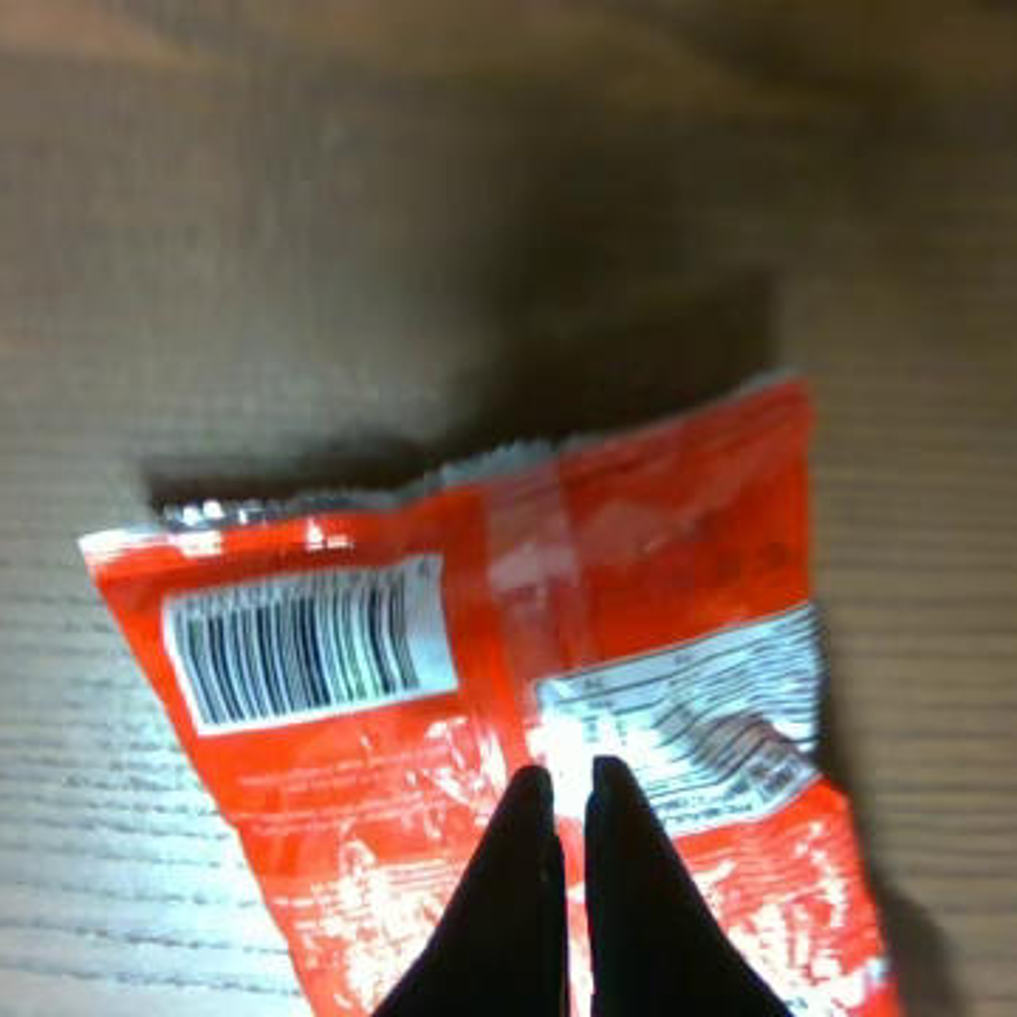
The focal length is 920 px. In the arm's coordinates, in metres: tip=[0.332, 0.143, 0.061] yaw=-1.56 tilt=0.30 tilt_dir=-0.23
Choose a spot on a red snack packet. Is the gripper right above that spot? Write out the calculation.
Red snack packet: at (481, 622)
Going straight down, the gripper lands at: (533, 721)
Offset right in the image ≈ -0.008 m
Offset up in the image ≈ 0.013 m
Image right, in the arm's axes = (cos(yaw), sin(yaw)) = (cos(-1.56), sin(-1.56)) = (0.011, -1.000)
Image up, in the arm's axes = (-sin(yaw), cos(yaw)) = (1.000, 0.011)
Move = offset right · image right + offset up · image up = -0.008 · (0.011, -1.000) + 0.013 · (1.000, 0.011) = (0.013, 0.008) m
New position = tip + move = (0.332, 0.143) + (0.013, 0.008) = (0.345, 0.151) m
Distance to move = √(0.013² + 0.008²) = 0.015 m
Lined up (within 0.02 m)? 0.015 < 0.02, so yes
